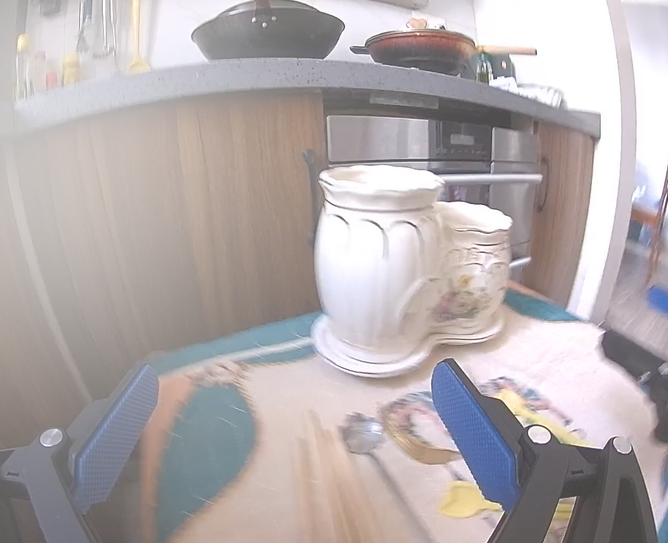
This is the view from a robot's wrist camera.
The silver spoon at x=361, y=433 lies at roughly 20.8 cm from the camera.
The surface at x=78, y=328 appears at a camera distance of 41.4 cm.
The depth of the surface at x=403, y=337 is 23.6 cm.
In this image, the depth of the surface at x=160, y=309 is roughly 46.8 cm.
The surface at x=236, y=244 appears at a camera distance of 48.6 cm.
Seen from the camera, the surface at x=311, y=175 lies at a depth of 48.2 cm.
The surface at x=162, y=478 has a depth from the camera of 16.1 cm.
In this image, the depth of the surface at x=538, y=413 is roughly 20.9 cm.
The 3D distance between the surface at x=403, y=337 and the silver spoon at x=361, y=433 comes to 7.3 cm.
